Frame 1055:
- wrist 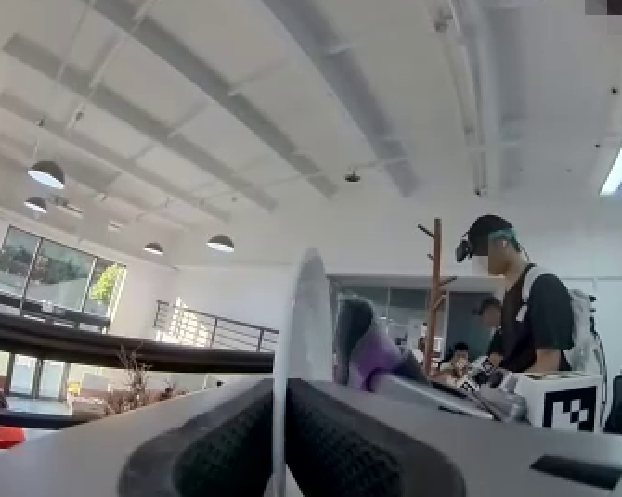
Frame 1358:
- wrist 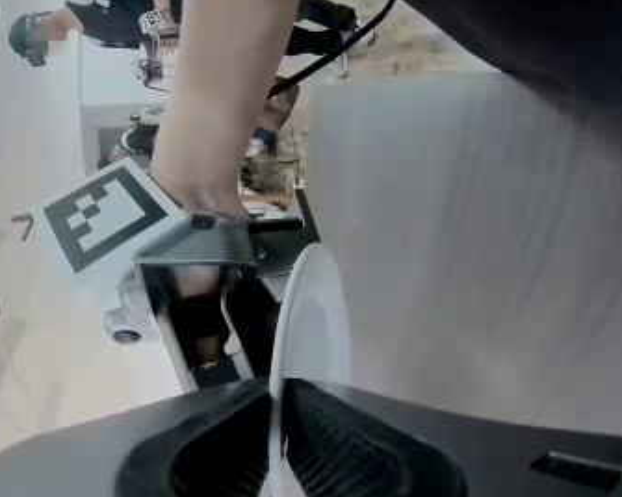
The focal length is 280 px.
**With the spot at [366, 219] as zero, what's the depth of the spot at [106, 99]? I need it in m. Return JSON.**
{"result_m": 2.44}

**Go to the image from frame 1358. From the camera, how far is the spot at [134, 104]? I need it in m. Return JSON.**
{"result_m": 3.23}

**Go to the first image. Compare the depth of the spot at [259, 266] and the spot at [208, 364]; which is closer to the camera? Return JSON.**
{"result": "spot at [208, 364]"}

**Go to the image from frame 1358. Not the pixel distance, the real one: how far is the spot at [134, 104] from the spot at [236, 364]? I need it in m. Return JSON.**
{"result_m": 4.46}

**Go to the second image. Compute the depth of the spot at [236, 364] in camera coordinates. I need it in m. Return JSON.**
{"result_m": 0.12}

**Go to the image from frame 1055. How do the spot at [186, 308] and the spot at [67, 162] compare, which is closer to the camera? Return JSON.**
{"result": "spot at [67, 162]"}

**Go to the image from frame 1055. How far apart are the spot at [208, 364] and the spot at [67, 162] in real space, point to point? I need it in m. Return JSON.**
{"result_m": 6.61}

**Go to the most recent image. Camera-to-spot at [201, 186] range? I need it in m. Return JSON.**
{"result_m": 0.16}

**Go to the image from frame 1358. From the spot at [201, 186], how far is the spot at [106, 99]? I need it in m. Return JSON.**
{"result_m": 4.37}

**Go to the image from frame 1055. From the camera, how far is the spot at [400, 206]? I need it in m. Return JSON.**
{"result_m": 4.75}

